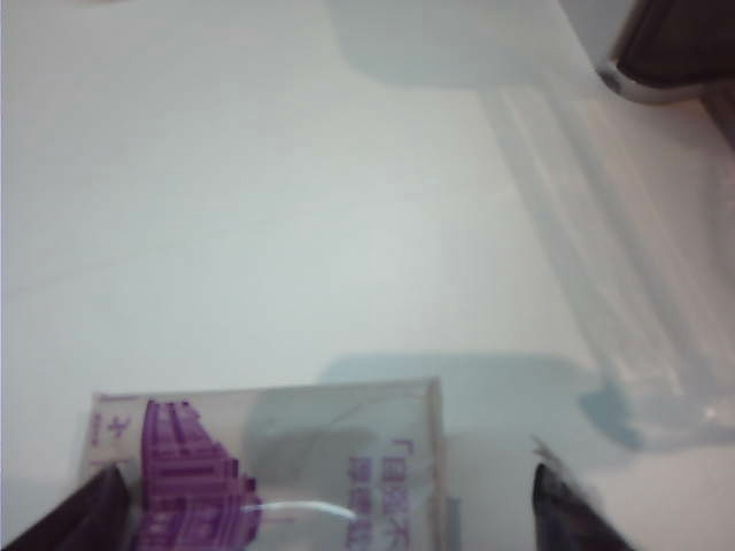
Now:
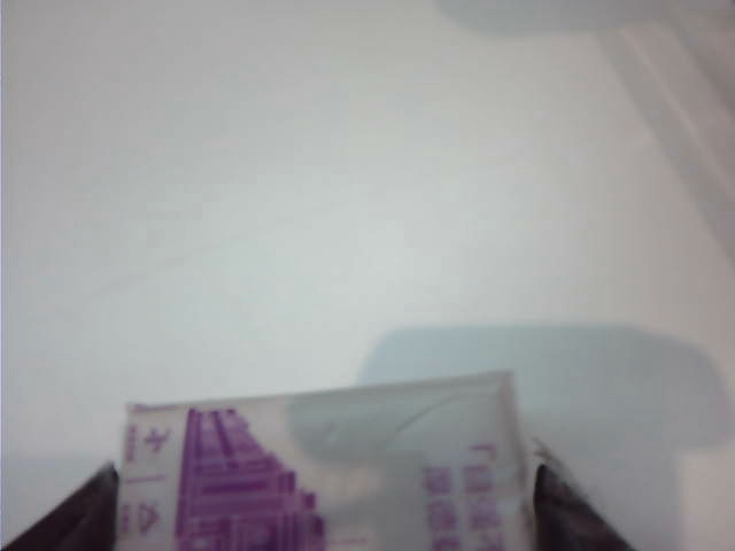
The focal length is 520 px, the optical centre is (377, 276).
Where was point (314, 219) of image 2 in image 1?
[210, 233]
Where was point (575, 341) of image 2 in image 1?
[437, 358]
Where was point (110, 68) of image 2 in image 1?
[19, 68]
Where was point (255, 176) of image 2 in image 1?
[156, 187]
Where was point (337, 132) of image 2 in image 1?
[240, 151]
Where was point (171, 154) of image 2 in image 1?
[72, 159]
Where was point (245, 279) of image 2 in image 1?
[136, 287]
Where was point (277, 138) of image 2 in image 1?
[181, 152]
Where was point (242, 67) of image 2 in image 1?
[153, 79]
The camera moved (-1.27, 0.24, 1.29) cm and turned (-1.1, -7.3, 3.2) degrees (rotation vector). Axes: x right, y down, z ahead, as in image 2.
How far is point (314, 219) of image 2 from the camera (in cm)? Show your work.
In image 1: (210, 233)
Lens distortion: small
Without the rotation = (210, 233) rotated by (1.1, 7.3, -3.2) degrees = (278, 232)
Parallax in x = 278 − 314 = -36 px
Pixels from centre = 278 − 377 = -99 px
Depth = (focal length × move right − pixels from centre × move ahead) ÷ parallax = (520 × (-1.27) − (-99) × 1.29) ÷ (-36) = (-660.4 − (-127.71)) ÷ (-36) = -532.69 ÷ (-36) = 14.8 cm
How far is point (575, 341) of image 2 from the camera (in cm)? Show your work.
In image 1: (437, 358)
Lens distortion: small
Without the rotation = (437, 358) rotated by (1.1, 7.3, -3.2) degrees = (510, 344)
Parallax in x = 510 − 575 = -65 px
Pixels from centre = 510 − 377 = 133 px
Depth = (focal length × move right − pixels from centre × move ahead) ÷ parallax = (520 × (-1.27) − 133 × 1.29) ÷ (-65) = (-660.4 − 171.57) ÷ (-65) = -831.97 ÷ (-65) = 12.8 cm
